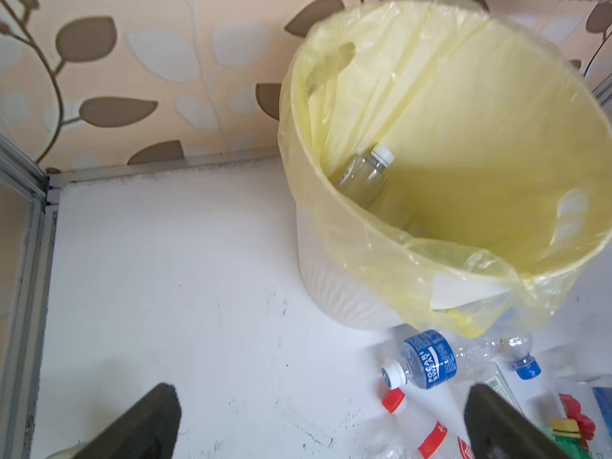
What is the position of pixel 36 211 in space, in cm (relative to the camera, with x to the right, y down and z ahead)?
(-43.8, -2.8, 50.8)

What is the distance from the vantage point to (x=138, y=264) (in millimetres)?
457

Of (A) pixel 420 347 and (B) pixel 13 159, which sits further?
(B) pixel 13 159

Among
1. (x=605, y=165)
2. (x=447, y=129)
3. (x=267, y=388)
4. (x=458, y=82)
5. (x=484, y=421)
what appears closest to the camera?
(x=484, y=421)

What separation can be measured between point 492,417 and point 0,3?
51.7cm

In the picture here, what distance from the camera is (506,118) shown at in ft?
1.000

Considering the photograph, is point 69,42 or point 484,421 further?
point 69,42

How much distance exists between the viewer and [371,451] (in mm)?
370

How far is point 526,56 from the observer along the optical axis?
0.881 feet

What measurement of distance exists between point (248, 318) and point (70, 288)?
0.254 meters

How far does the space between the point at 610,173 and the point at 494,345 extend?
0.259m

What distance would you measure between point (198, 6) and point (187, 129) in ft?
0.616

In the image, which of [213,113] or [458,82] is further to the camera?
[213,113]

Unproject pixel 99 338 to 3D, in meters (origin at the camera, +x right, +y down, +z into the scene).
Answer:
(-0.276, 0.138, 0.411)

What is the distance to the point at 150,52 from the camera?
1.295 ft

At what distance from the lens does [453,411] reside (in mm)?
394

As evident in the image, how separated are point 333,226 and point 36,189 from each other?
56.2cm

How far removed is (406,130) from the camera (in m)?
0.388

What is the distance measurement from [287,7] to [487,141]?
11.54 inches

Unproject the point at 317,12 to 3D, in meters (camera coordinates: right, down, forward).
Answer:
(0.017, -0.271, 0.396)

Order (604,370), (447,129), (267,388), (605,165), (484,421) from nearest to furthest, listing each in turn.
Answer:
(484,421) → (605,165) → (447,129) → (267,388) → (604,370)

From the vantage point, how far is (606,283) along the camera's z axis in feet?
1.592

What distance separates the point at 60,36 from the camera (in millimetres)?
361
